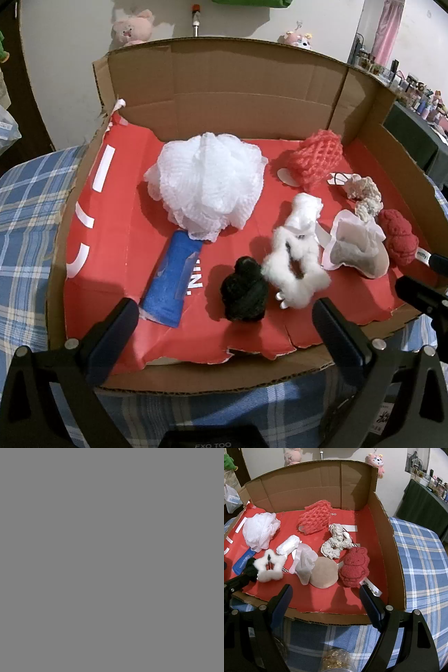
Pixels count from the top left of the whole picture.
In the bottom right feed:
1. Of the two, the point at 253,505 and the red plush at 354,566, which is closest to the camera?
Pretty sure it's the red plush at 354,566.
2. Give me the direct distance from the point at 253,505 to the red plush at 354,566. I need it in m.
Around 0.353 metres.
3. What's the camera's distance to the point at 363,470, in m?
I'd estimate 0.167 metres.
4. What's the distance to the point at 333,556 from the camera position, in m?
I'd say 0.179 metres.
5. Camera-to-point at 261,606 range, in m?
0.063 metres or so.
6. Need the camera-distance difference: the point at 399,503 minus the point at 404,529. I need it in m.
That's about 0.717 metres.
7. Depth to the point at 373,498, please. I need it in m.
It's roughly 0.194 metres from the lens.
